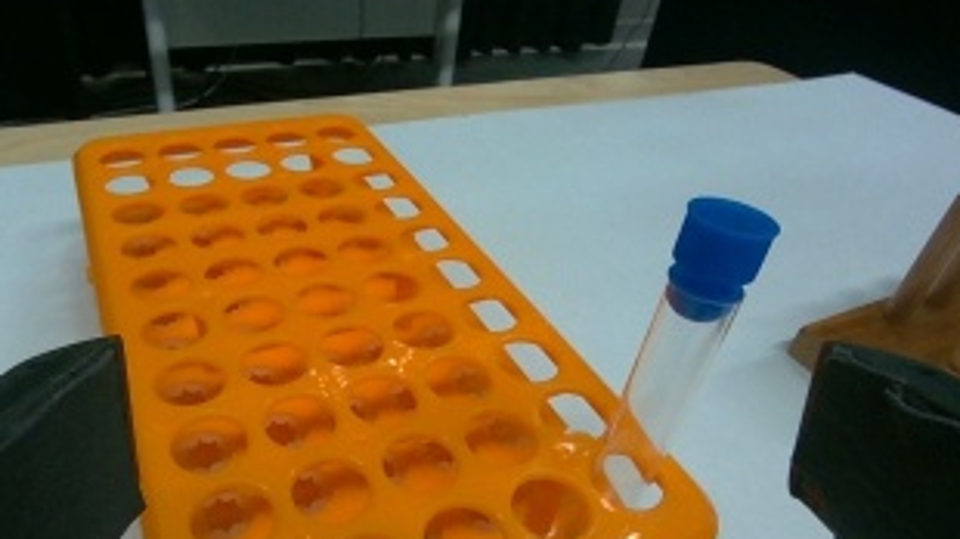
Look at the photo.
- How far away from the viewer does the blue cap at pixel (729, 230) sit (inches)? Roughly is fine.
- About 5 in
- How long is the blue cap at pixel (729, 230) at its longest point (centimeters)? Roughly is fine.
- About 2 cm
